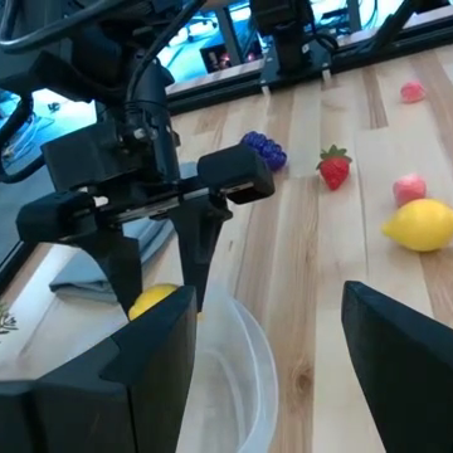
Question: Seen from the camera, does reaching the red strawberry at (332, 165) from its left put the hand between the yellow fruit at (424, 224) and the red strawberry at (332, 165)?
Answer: No.

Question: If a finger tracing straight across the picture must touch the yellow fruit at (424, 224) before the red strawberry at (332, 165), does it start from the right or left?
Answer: Right.

